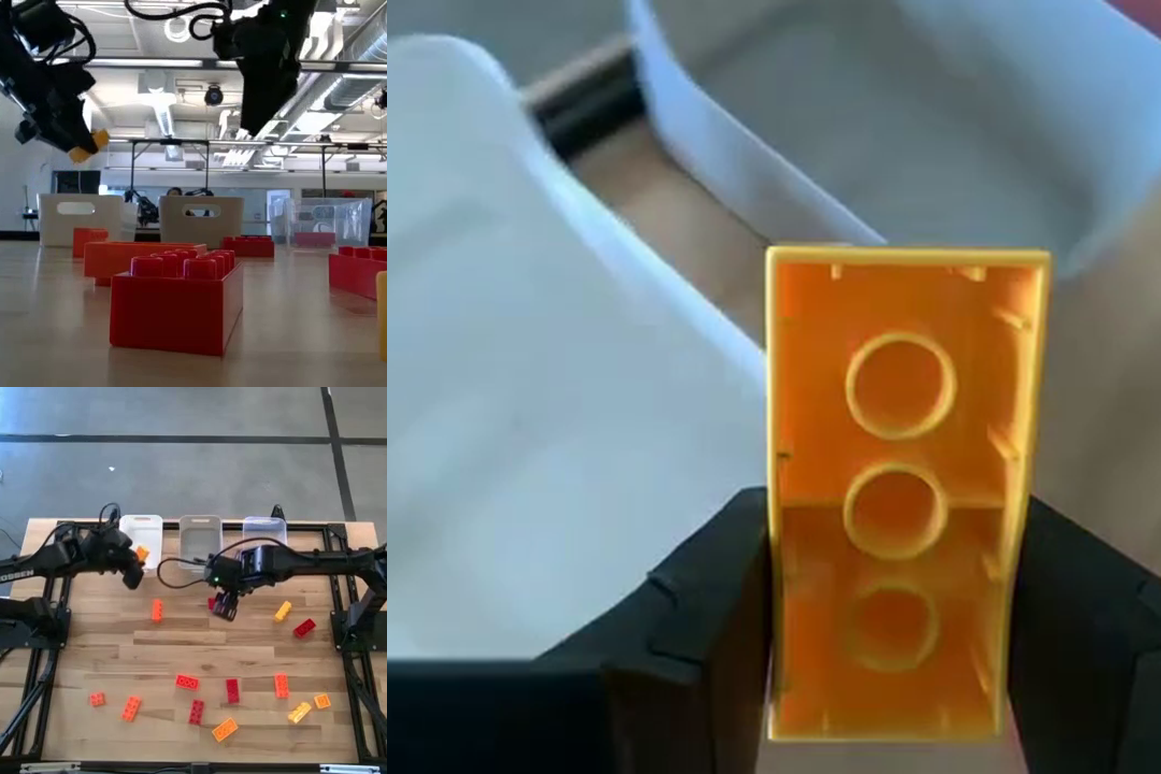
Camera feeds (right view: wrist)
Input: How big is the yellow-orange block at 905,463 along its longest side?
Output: Best guess, 6.1cm.
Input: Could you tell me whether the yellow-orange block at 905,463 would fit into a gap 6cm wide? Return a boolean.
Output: True
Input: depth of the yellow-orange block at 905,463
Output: Depth: 8.4cm.
